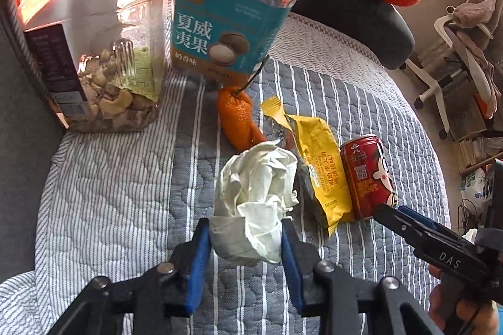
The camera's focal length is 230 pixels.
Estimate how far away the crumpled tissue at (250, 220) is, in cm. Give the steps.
Physical size ≈ 6.9 cm
Edge pixels: (241, 264), (268, 141)
Apparent size = √((268 - 241)² + (264 - 141)²) = 126 px
Distance from the camera = focal length × physical size / apparent size = 230 × 6.9 / 126 = 12.6 cm
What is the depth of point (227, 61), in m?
0.179
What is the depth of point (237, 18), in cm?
13.7
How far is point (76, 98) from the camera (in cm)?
12.6
